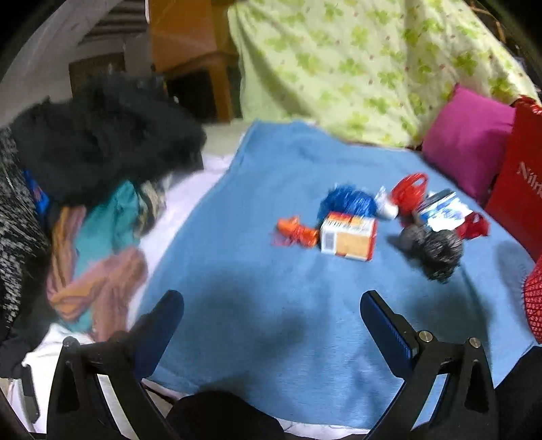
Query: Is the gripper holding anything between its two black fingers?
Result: No, there is nothing held between the fingers.
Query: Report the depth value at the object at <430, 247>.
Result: 23 cm
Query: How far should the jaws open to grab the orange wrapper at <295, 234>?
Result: 4 cm
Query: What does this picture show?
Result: A gripper reaches over a bed with a blue cover, where several small colourful items lie near a patterned curtain and a heap of clothes is piled on the left.
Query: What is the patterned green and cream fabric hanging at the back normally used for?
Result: Covering a window
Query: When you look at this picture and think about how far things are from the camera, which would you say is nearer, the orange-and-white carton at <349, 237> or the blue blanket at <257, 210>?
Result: the orange-and-white carton
